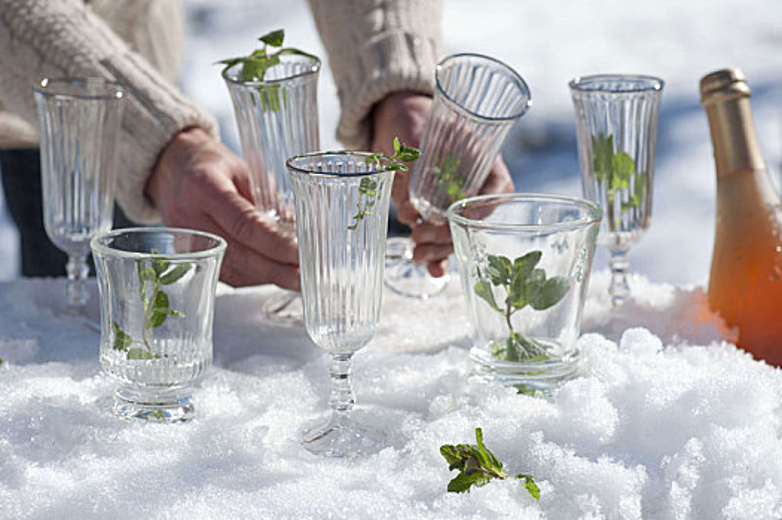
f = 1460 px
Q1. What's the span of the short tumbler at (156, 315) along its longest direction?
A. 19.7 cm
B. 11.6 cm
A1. B. 11.6 cm

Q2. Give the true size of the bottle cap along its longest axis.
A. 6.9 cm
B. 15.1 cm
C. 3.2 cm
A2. C. 3.2 cm

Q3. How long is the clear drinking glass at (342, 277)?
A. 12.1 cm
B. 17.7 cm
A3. B. 17.7 cm

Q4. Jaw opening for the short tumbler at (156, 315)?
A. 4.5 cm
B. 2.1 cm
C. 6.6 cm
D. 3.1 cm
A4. C. 6.6 cm

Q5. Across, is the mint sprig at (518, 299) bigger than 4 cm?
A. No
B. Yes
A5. B. Yes

